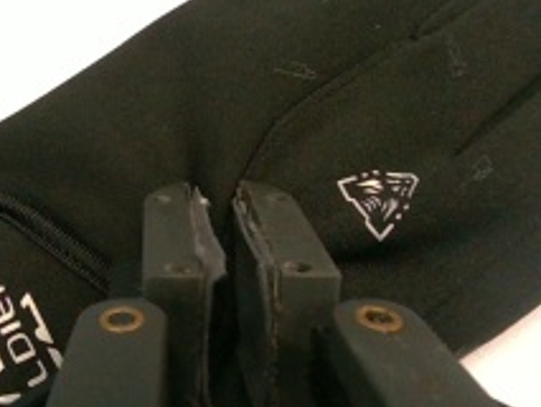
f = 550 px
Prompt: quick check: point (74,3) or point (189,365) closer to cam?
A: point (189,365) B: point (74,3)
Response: A

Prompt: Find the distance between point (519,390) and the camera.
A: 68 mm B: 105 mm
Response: B

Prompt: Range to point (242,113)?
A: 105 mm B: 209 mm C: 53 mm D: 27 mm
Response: A

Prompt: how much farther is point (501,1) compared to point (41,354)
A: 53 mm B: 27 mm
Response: B

